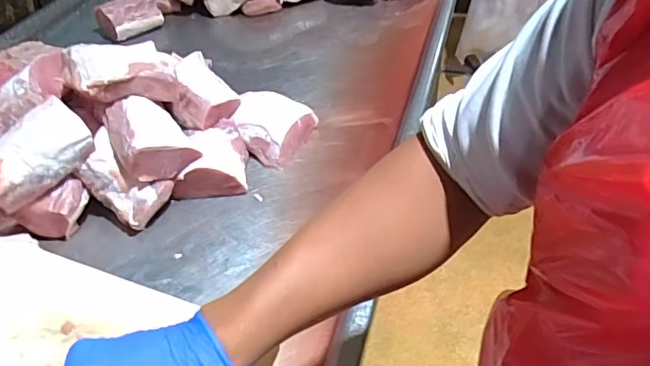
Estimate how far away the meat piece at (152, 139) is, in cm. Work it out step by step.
Edges: (113, 103), (173, 179)
True span ~ 15.5 cm
Apparent span = sqrt((173 - 113)**2 + (179 - 103)**2) = 97 px
Focal length ~ 520 px
Distance from the camera = focal length * true span / apparent span = 520 * 15.5 / 97 = 83.1 cm
